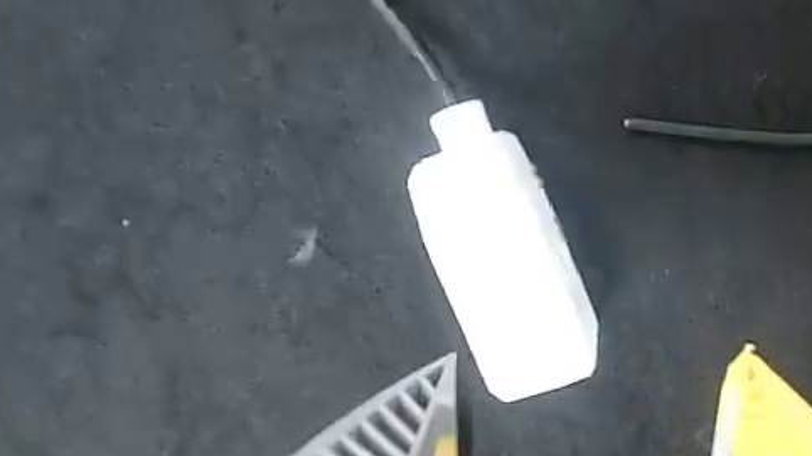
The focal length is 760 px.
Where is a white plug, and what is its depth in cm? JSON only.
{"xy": [497, 271], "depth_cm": 13.7}
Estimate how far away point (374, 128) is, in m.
0.159
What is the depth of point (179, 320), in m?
0.174
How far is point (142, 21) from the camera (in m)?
0.156
